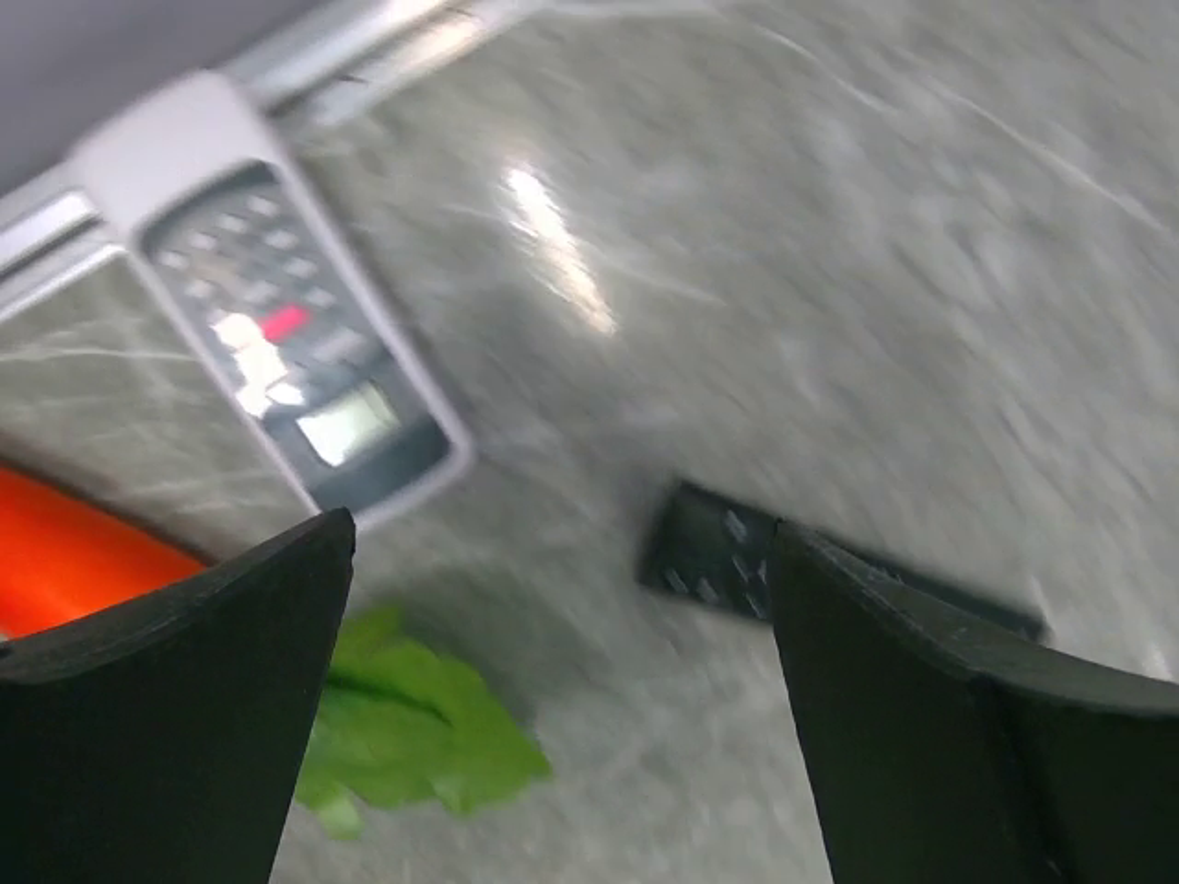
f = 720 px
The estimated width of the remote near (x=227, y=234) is 5.4 cm.
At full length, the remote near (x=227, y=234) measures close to 13.4 cm.
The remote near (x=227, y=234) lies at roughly 20.2 cm from the camera.
